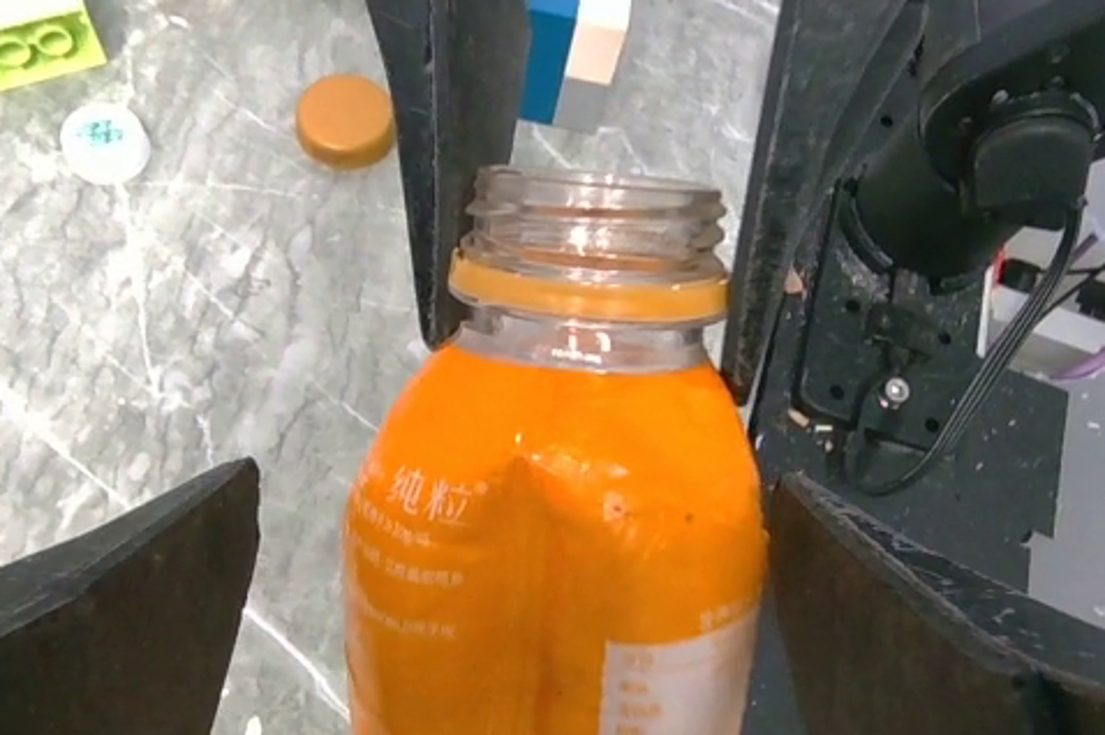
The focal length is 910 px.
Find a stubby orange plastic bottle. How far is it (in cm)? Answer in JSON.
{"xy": [555, 544], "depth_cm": 11.4}
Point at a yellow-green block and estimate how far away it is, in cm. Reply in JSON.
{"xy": [21, 31], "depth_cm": 34.7}
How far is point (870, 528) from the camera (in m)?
0.116
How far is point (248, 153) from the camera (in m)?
0.366
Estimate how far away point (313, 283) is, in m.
0.348
